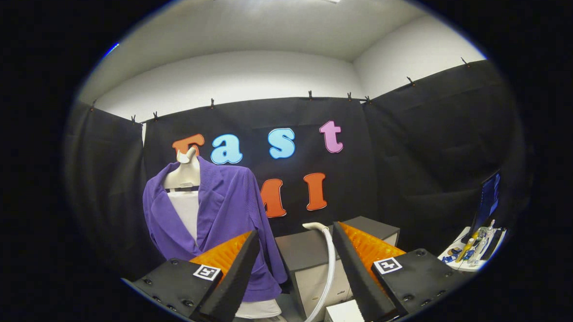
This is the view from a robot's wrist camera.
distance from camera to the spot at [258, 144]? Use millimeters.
1202 millimeters
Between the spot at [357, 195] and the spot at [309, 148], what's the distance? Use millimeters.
639 millimeters
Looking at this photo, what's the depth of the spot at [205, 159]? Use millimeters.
1108 millimeters
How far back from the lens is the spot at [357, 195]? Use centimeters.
128 centimeters
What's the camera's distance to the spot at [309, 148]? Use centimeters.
127 centimeters
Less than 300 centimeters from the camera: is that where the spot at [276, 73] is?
yes
